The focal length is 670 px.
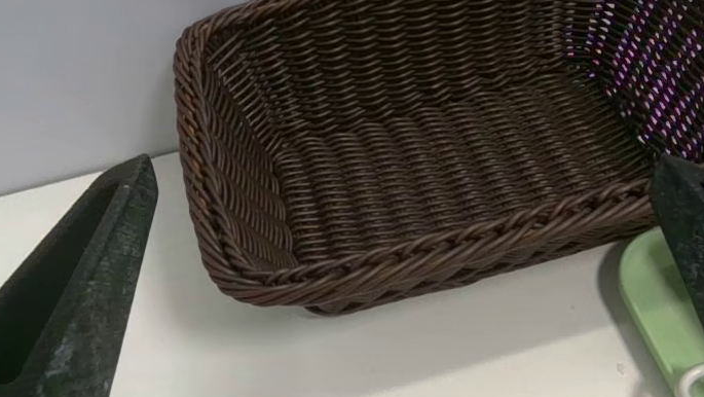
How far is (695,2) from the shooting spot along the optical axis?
36.1 centimetres

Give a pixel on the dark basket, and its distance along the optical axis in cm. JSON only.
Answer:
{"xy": [414, 249], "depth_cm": 28.7}

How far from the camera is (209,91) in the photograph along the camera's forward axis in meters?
0.37

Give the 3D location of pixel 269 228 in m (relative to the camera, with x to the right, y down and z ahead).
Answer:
(-0.048, 0.017, 0.384)

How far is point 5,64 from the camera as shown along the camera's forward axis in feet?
1.27

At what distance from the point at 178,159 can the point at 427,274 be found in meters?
0.25

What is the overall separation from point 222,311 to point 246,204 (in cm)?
7.4

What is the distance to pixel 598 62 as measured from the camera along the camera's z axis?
0.44m

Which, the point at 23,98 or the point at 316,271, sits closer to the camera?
the point at 316,271

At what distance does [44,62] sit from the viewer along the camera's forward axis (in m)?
0.39

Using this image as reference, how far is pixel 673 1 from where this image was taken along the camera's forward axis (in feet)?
1.25

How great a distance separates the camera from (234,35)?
391 mm

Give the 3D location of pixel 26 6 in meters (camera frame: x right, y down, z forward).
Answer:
(-0.181, -0.106, 0.364)

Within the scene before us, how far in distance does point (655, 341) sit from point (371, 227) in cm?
16.7

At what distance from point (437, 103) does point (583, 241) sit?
14.1 centimetres

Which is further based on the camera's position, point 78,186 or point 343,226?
point 78,186

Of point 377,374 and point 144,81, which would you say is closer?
point 377,374

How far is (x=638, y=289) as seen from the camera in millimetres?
363
